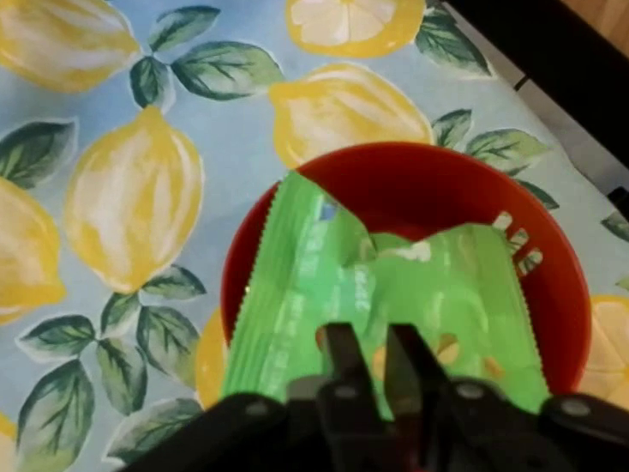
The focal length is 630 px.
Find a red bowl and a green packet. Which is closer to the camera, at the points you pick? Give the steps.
Red bowl: at (454, 191), depth ≈ 24.0 cm
Green packet: at (332, 273), depth ≈ 19.5 cm
Depths: 19.5 < 24.0
Answer: green packet
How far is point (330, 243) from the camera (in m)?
0.20
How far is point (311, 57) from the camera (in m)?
0.33
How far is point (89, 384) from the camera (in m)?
0.28
